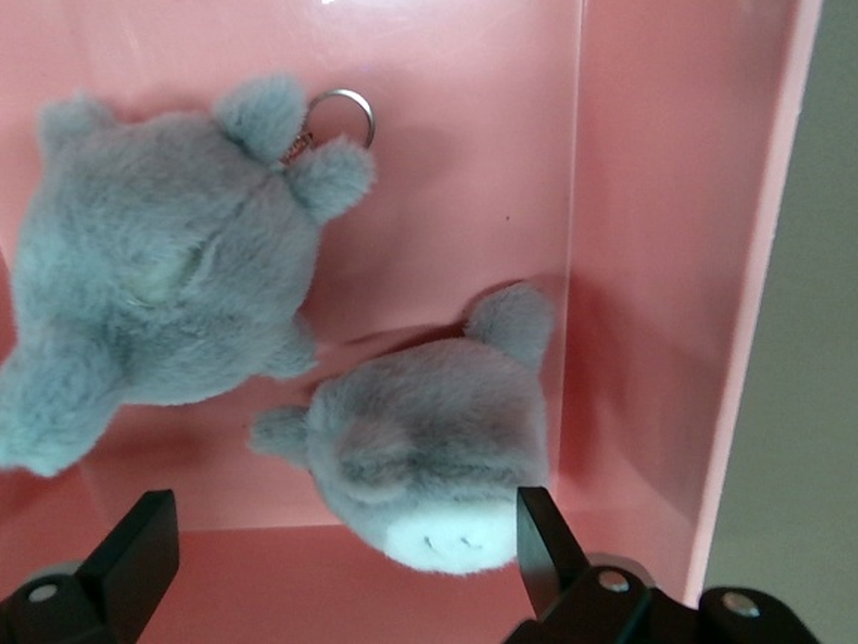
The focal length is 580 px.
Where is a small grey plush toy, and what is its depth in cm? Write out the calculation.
Location: (419, 443)
Opposite edges: (388, 355), (497, 567)
Apparent size = sqrt((497 - 388)**2 + (567 - 355)**2) = 238 px
True size ~ 7.8 cm
Distance from the camera = focal length * true size / apparent size = 580 * 7.8 / 238 = 19.0 cm
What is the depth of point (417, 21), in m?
0.184
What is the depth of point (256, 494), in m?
0.267
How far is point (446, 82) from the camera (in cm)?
19.2
